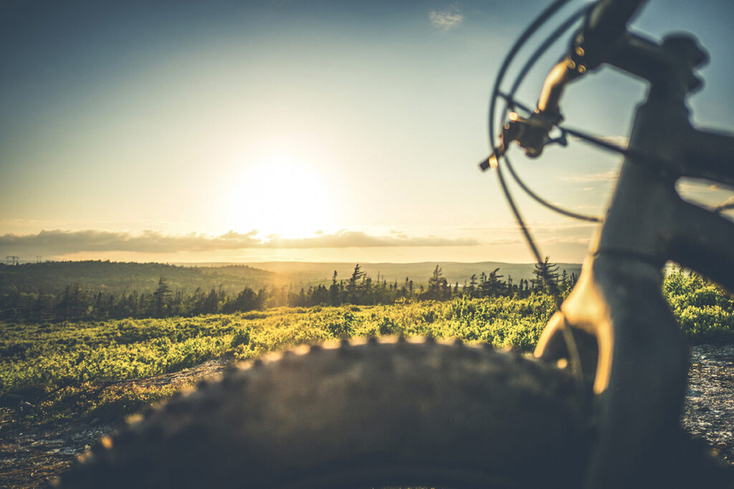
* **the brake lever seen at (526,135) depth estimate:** 0.46 meters
